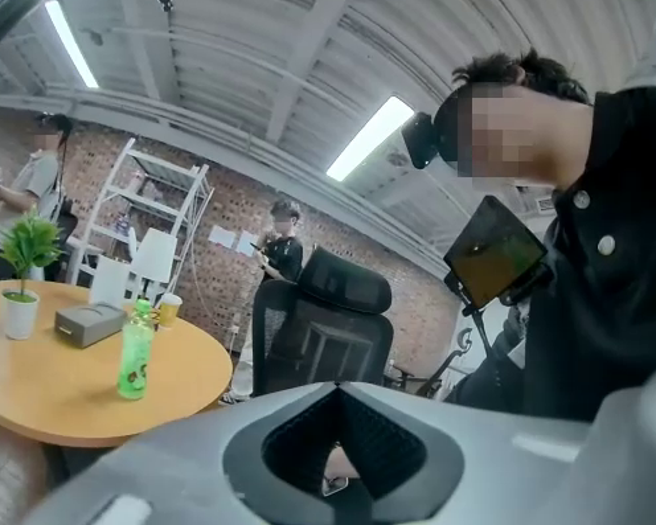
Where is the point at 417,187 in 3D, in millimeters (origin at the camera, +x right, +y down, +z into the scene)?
(1049, -907, 2204)

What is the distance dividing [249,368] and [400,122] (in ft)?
6.904

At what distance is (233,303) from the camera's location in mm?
2414

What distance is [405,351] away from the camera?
3533 millimetres

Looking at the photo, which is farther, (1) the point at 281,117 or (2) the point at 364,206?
(2) the point at 364,206

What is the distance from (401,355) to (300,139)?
13.044ft

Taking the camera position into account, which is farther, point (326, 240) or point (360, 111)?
point (326, 240)

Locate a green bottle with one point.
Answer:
[135, 355]

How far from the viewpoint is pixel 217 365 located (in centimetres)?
60.1

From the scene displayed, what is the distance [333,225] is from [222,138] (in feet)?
6.370

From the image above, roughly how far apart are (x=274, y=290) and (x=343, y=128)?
2258 mm

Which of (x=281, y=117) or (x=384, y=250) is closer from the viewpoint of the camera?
(x=281, y=117)

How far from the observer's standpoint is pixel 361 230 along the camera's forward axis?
3171 mm

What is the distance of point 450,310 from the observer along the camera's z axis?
4100 millimetres

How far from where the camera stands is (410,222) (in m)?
3.385

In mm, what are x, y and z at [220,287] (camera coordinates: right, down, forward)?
(-1379, 305, 2364)

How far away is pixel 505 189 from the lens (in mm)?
1832

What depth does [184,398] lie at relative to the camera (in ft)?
1.174
